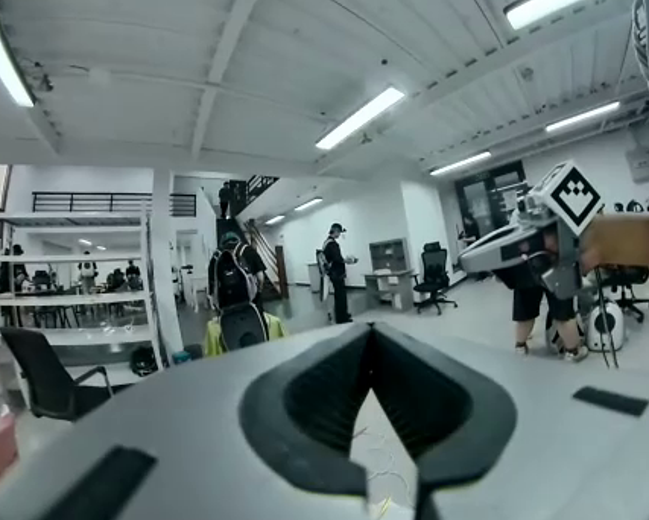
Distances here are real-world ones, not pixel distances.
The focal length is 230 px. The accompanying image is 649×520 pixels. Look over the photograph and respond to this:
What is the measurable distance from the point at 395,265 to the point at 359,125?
2.694 meters

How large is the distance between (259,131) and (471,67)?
2.485 meters

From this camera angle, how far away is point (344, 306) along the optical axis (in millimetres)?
3641

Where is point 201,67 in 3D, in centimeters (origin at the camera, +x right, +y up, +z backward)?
(-107.7, 146.3, -139.8)

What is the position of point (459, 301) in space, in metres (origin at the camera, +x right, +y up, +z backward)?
(2.227, -0.784, -3.492)

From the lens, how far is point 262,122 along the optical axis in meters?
2.357

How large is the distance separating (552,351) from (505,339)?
0.560m

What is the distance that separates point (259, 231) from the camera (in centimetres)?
537.2

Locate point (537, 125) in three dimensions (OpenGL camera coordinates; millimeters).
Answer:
(3177, 1933, -2160)

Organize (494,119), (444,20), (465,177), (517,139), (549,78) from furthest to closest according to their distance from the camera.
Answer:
(465,177), (517,139), (494,119), (549,78), (444,20)

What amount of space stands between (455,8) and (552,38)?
964mm

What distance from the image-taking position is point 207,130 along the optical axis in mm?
2337

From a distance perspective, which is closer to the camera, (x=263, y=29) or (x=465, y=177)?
(x=263, y=29)

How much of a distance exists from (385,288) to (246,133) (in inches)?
126.85

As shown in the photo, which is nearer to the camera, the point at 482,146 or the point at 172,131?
the point at 172,131

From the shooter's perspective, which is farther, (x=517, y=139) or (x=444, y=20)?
(x=517, y=139)

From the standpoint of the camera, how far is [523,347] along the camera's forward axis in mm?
1512

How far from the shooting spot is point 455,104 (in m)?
2.101

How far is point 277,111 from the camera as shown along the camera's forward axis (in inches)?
85.51

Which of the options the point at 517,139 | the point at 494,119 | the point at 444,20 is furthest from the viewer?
the point at 517,139

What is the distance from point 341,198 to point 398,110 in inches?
107.60

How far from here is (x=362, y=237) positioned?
14.971ft

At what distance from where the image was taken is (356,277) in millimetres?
4865
